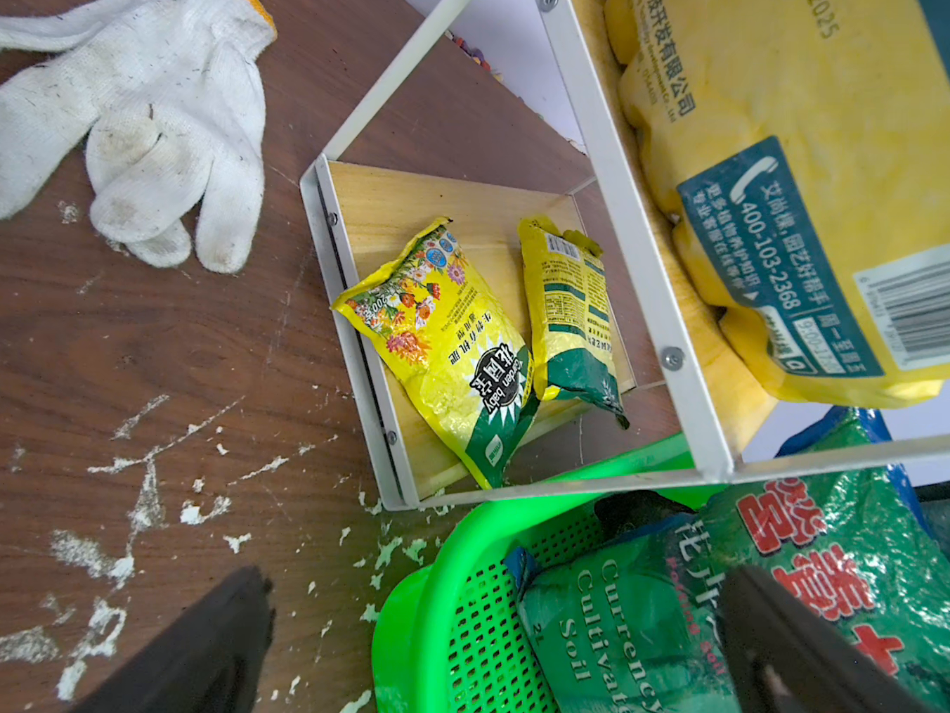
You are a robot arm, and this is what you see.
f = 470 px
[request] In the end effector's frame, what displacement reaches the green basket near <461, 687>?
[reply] left 1.6 centimeters / down 21.3 centimeters / forward 9.4 centimeters
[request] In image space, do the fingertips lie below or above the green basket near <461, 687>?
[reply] above
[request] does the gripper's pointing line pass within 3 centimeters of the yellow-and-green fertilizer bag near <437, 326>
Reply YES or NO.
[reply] NO
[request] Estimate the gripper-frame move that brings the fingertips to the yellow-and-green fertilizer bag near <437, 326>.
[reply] left 2.9 centimeters / down 3.9 centimeters / forward 18.4 centimeters
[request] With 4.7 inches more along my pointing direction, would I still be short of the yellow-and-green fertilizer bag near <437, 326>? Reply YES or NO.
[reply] YES
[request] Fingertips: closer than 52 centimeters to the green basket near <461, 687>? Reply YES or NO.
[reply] YES
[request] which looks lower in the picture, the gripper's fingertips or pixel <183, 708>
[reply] pixel <183, 708>
